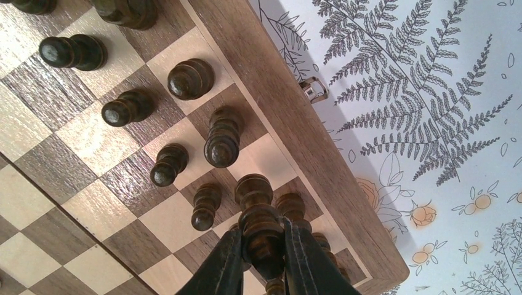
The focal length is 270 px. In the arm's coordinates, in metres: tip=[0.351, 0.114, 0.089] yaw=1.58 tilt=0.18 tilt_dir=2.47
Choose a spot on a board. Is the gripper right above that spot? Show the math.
Board: at (96, 227)
Going straight down, the gripper lands at: (267, 243)
Gap right in the image ≈ -0.092 m
Gap up in the image ≈ -0.024 m, after correcting for the viewing angle (in raw pixels, the point is above the landing spot)
Image right, in the arm's axes = (cos(yaw), sin(yaw)) = (cos(1.58), sin(1.58)) = (-0.009, 1.000)
Image up, in the arm's axes = (-sin(yaw), cos(yaw)) = (-1.000, -0.009)
Move = gap right × image right + gap up × image up = -0.092 × (-0.009, 1.000) + (-0.024) × (-1.000, -0.009) = (0.025, -0.092) m
Target = tip + move = (0.351, 0.114) + (0.025, -0.092) = (0.376, 0.022) m
Length of the move = √(0.025² + (-0.092)²) = 0.095 m
Lined up (within 0.02 m)? 0.095 ≥ 0.02, so no
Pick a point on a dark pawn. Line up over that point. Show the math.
Dark pawn: at (79, 51)
Going straight down, the gripper lands at: (267, 243)
Gap right in the image ≈ -0.069 m
Gap up in the image ≈ 0.069 m
Image right, in the arm's axes = (cos(yaw), sin(yaw)) = (cos(1.58), sin(1.58)) = (-0.009, 1.000)
Image up, in the arm's axes = (-sin(yaw), cos(yaw)) = (-1.000, -0.009)
Move = gap right × image right + gap up × image up = -0.069 × (-0.009, 1.000) + 0.069 × (-1.000, -0.009) = (-0.068, -0.070) m
Target = tip + move = (0.351, 0.114) + (-0.068, -0.070) = (0.283, 0.044) m
Length of the move = √((-0.068)² + (-0.070)²) = 0.098 m
Lined up already (within 0.02 m)? 0.098 ≥ 0.02, so no
